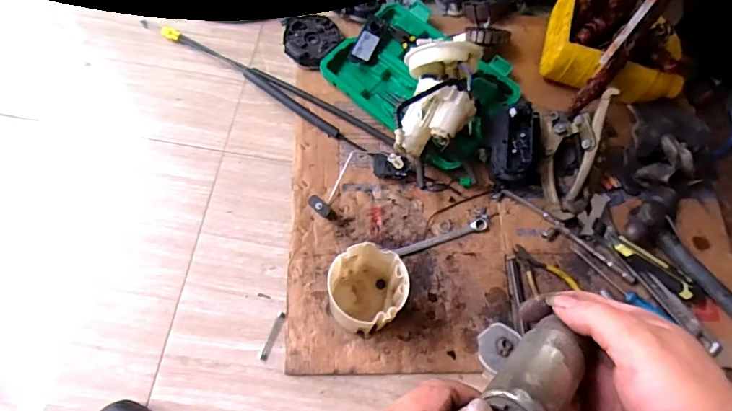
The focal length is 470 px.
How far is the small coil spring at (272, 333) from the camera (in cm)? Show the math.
Opposite edges: (283, 312), (262, 361)
Physical size ≈ 7.7 cm
Size in the image = √((283 - 262)² + (361 - 312)²) = 53 px
Depth = focal length · physical size / size in the image = 470 · 7.7 / 53 = 68.3 cm
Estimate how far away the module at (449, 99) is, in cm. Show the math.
Opposite edges: (430, 38), (416, 160)
Physical size ≈ 18.5 cm
Size in the image = √((430 - 416)² + (160 - 38)²) = 123 px
Depth = focal length · physical size / size in the image = 470 · 18.5 / 123 = 70.7 cm
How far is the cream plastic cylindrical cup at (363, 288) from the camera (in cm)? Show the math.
Opposite edges: (368, 241), (368, 334)
Physical size ≈ 12.5 cm
Size in the image = 334 - 241 = 93 px
Depth = focal length · physical size / size in the image = 470 · 12.5 / 93 = 63.2 cm
